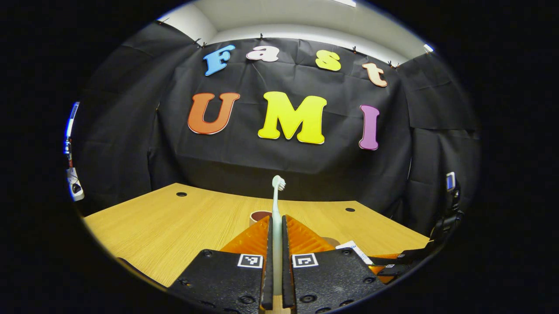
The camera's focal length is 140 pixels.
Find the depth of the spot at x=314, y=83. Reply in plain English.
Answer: 699 millimeters or so.
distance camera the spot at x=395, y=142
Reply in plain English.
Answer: The spot at x=395, y=142 sits about 676 millimeters away.
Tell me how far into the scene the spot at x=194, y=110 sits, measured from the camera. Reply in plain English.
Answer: Close to 671 millimeters.
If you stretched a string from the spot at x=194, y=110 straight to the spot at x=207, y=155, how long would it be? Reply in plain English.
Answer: Approximately 326 millimeters.
